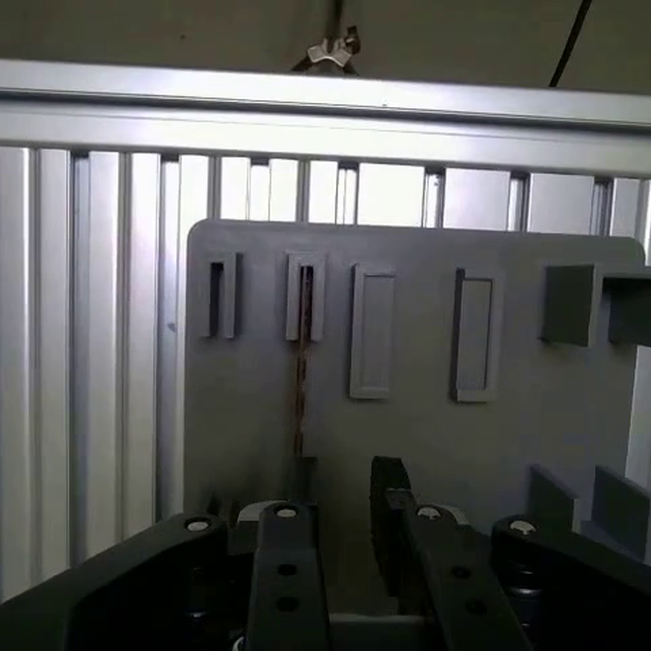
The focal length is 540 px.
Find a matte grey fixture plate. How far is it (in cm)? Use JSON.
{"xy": [556, 414], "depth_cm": 24.6}
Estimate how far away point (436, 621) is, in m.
0.078
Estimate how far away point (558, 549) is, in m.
0.099
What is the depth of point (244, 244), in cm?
23.1
